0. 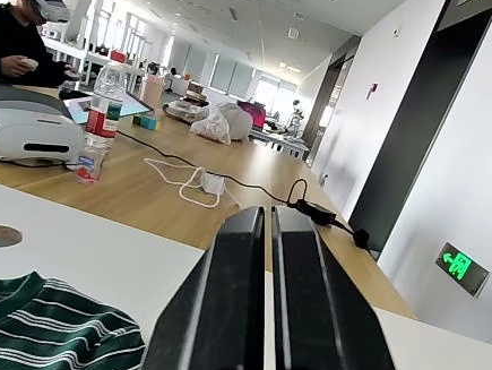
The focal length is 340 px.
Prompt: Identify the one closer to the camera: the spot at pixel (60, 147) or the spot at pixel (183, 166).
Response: spot at pixel (60, 147)

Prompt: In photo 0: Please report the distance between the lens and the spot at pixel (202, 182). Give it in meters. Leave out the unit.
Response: 0.820

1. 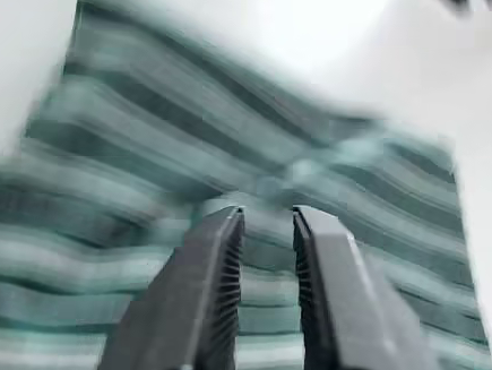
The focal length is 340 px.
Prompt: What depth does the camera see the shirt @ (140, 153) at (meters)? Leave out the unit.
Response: 0.175

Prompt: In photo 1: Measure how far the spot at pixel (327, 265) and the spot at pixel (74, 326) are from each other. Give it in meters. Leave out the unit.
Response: 0.115

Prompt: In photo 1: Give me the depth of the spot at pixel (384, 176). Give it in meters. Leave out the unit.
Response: 0.243

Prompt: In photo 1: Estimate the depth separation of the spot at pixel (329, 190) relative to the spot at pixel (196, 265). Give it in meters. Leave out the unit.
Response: 0.145

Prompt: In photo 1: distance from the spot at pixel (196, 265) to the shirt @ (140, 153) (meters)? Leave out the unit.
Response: 0.118

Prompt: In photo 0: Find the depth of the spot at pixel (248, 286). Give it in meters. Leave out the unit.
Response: 0.064

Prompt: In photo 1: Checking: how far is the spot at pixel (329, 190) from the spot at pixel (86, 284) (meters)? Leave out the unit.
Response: 0.142

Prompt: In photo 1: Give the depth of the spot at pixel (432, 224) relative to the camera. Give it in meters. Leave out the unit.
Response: 0.250

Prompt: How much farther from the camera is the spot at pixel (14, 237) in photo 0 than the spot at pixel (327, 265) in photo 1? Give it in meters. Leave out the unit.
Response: 0.338

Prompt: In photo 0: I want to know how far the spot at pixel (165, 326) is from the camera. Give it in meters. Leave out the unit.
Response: 0.062

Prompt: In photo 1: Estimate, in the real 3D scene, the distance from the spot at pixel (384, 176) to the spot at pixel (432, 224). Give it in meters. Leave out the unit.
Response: 0.055

